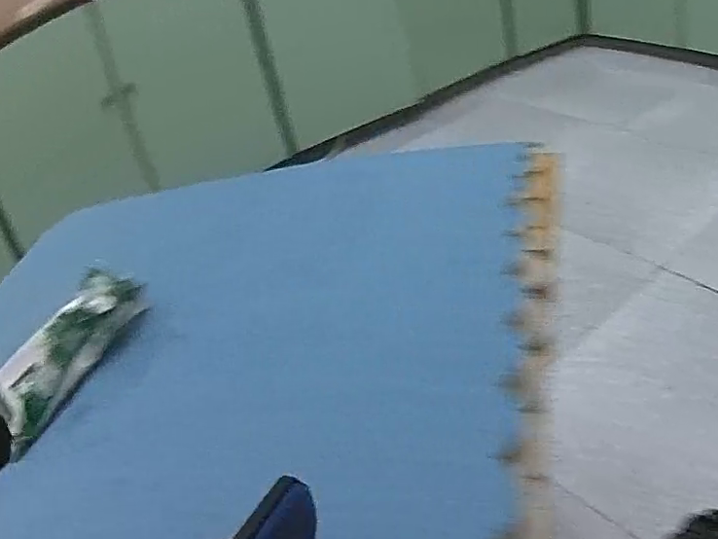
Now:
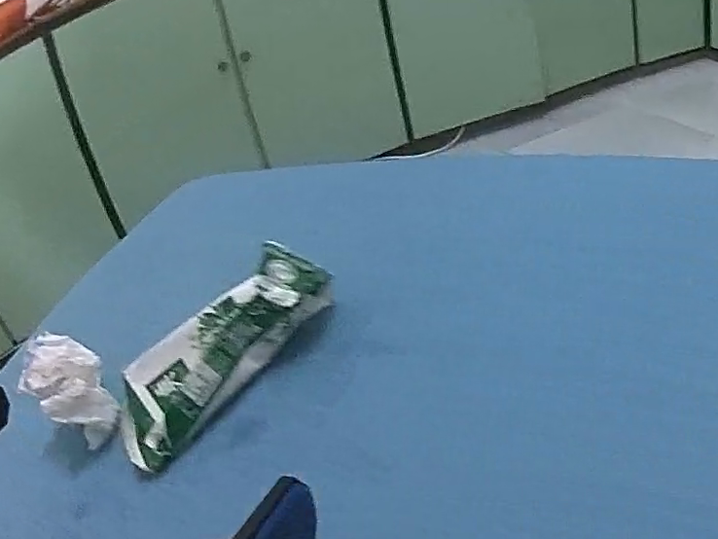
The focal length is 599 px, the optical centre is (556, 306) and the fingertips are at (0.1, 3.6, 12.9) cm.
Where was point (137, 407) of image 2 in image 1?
[3, 404]
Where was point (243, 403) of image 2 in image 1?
[79, 393]
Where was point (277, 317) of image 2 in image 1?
[98, 321]
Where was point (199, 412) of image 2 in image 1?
[47, 403]
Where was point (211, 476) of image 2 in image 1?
[57, 453]
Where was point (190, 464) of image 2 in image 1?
[42, 445]
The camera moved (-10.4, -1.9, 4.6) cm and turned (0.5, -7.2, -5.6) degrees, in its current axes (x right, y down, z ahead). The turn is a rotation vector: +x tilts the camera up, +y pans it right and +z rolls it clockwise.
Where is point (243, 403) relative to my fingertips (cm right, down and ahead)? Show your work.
Match in image 1: (79, 393)
Lens distortion: too large to triangulate
Estimated depth ≈ 27.0 cm
Right of the camera ≈ -15.8 cm
Down from the camera ≈ 4.9 cm
Offset = (right, down, depth) - fingertips = (-15.8, 4.9, 27.0) - (0.1, 3.6, 12.9) = (-15.9, 1.3, 14.1) cm
Between the fingers? no
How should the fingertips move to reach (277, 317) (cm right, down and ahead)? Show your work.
Match in image 1: (98, 321)
Lens distortion: too large to triangulate
Estimated depth ≈ 27.6 cm
Right of the camera ≈ -13.9 cm
Down from the camera ≈ 0.6 cm
Offset = (right, down, depth) - fingertips = (-13.9, 0.6, 27.6) - (0.1, 3.6, 12.9) = (-14.0, -3.0, 14.7) cm
Between the fingers? no
